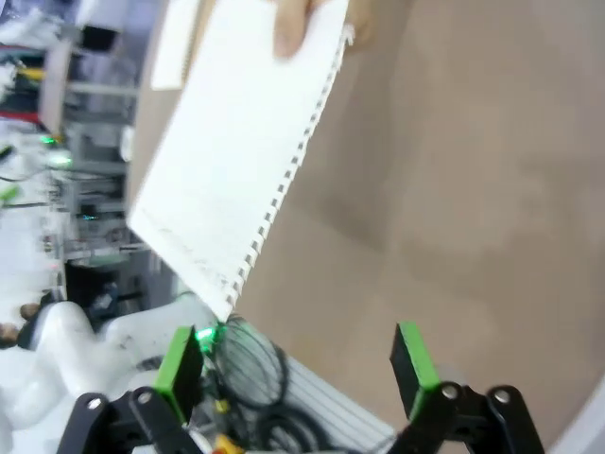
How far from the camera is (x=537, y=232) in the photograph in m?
0.239

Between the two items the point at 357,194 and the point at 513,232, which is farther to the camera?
the point at 357,194

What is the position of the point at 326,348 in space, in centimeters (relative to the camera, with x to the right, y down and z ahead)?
(2.9, 13.6, 39.9)

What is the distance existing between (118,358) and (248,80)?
0.643 m

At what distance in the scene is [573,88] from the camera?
0.201 meters

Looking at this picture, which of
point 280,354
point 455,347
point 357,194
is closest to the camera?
point 455,347

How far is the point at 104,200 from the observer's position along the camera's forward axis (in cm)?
219.5

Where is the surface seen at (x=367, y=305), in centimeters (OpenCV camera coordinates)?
(6.9, 7.5, 35.7)

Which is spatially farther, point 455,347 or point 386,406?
point 386,406

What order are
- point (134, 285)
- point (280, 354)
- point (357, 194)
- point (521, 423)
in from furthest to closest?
point (134, 285)
point (280, 354)
point (357, 194)
point (521, 423)

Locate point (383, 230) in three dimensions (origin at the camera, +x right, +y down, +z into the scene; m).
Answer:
(0.080, -0.006, 0.336)

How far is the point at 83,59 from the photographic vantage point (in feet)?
10.784

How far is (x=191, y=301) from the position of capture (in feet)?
2.675

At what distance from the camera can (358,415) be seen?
1.803 ft

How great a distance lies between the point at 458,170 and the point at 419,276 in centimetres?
10.7

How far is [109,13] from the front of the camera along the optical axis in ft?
8.817

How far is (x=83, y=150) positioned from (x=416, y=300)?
7.936 feet

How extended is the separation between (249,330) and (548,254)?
608mm

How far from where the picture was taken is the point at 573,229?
21.7cm

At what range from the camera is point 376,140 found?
331 mm

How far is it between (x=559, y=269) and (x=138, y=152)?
776 mm

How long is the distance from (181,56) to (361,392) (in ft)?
2.035

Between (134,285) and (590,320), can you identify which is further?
(134,285)
